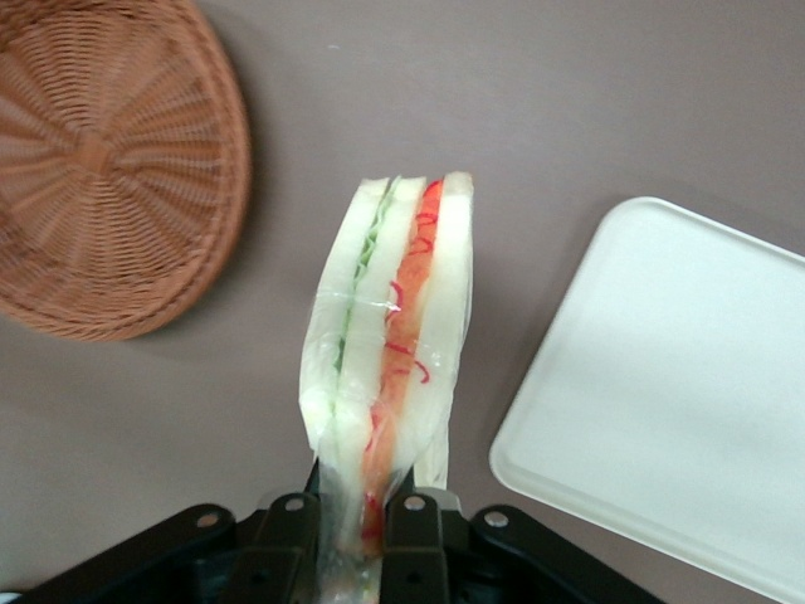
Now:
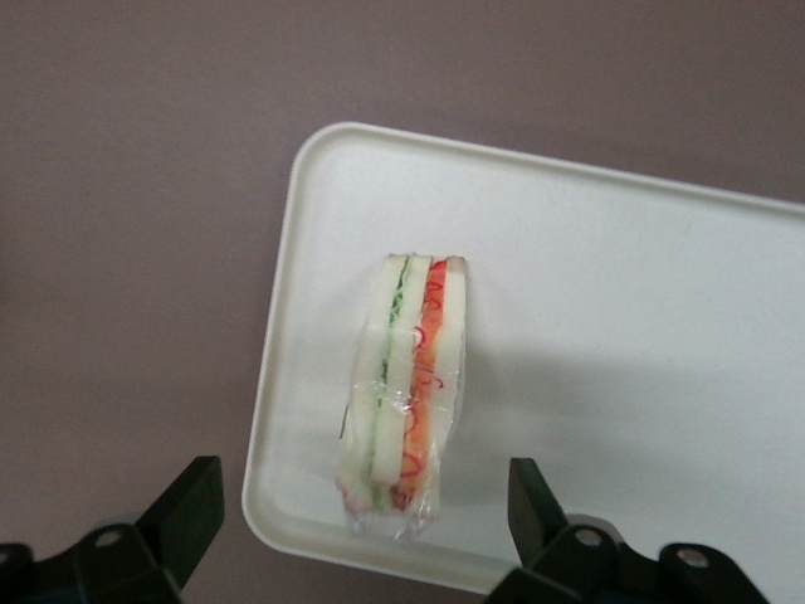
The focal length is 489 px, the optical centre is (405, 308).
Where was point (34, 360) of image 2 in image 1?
hidden
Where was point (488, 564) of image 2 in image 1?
[653, 526]
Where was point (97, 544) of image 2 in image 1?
on the gripper
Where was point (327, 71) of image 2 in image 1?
[645, 148]
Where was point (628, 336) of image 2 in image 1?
out of view
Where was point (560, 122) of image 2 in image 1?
out of view
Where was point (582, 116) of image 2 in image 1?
out of view
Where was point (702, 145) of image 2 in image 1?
out of view
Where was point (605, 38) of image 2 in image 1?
out of view
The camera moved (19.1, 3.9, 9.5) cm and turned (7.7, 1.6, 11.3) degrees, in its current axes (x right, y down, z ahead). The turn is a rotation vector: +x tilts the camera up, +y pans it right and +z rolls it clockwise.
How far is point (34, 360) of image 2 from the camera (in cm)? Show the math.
Match in image 1: hidden, so can't triangulate
Estimated depth ~ 31.6 cm
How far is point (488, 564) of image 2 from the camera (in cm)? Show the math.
Match in image 1: (653, 526)
Lens distortion: small
With the camera's turn undone = (653, 526) rotated by (-7.7, -1.6, -11.3) degrees = (698, 550)
Shift in x = 698 - 488 = 210 px
Pixels from centre = 698 - 405 = 293 px
Depth = (focal length * move right - pixels from centre * move ahead) / shift = (489 * 19.1 - 293 * 9.5) / 210 = (9339.9 - 2783.5) / 210 = 6556.4 / 210 = 31.2 cm
